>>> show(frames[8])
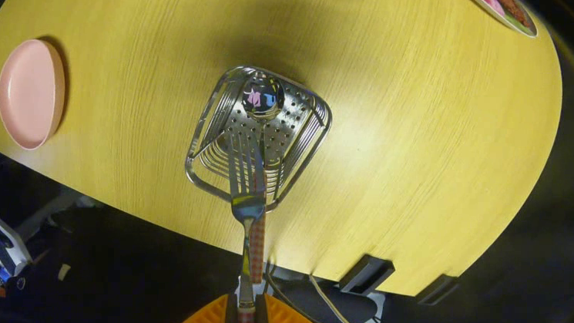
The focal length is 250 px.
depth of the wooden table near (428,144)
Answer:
24.6cm
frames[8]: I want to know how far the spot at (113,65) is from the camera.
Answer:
22.8cm
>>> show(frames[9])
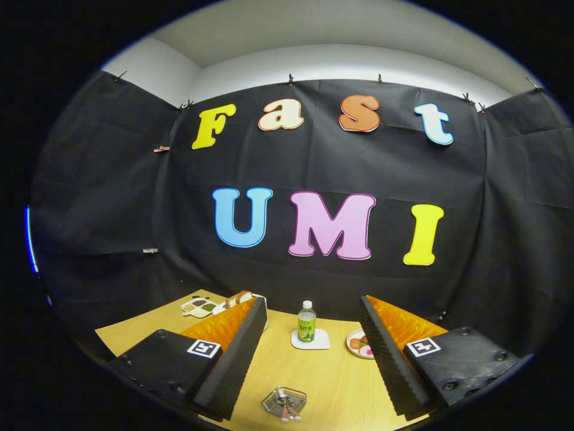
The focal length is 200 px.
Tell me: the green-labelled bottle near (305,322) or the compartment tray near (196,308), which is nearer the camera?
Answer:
the green-labelled bottle
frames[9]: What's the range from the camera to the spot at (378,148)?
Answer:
72.8cm
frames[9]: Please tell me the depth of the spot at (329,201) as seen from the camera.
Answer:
81.0cm
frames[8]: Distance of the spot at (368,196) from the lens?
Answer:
27.7cm
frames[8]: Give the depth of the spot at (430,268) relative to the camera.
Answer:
31.6cm
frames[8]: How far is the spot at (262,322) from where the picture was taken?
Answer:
9.4cm
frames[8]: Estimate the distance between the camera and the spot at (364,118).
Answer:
24.3cm
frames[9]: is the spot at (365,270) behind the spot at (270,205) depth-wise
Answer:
no
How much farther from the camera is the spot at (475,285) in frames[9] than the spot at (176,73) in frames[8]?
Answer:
26.7cm
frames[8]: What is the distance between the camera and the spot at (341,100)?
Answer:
23.8cm
